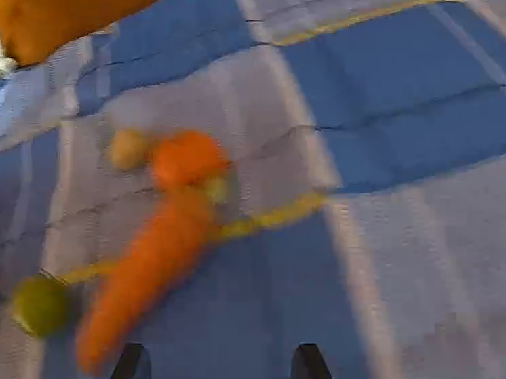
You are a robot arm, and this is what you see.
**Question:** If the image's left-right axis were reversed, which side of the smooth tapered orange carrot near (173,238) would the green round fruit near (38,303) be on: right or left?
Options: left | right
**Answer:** right

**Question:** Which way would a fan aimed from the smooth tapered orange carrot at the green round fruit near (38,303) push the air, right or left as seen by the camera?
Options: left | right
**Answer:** left

